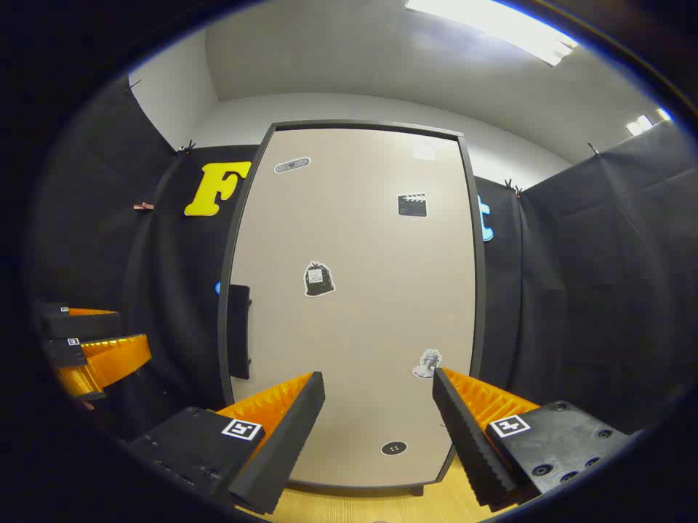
Range to the closed cabinet door located at (358, 305)? Reply in plain English.
It's about 30.5 centimeters away.
I'd like to know the distance between the closed cabinet door located at (358, 305) and the point located at (240, 331). Reply in plain English.
They're about 17.5 centimeters apart.
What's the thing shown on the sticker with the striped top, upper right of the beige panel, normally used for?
It's a clapperboard, used to mark the start of a take when filming.
distance from camera to pixel (494, 316)? Reply in plain English.
I'd say 90.8 centimeters.
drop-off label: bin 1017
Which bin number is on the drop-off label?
Bin 1017
Let me know the depth of pixel (342, 160). Reply in plain English.
Maybe 36.6 centimeters.
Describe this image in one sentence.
A wrist or gripper camera with a fisheye view looks at a beige panel in a dark frame with several stickers on it, surrounded by black fabric.
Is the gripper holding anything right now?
No, the jaws are open with nothing between them.
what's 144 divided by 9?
16
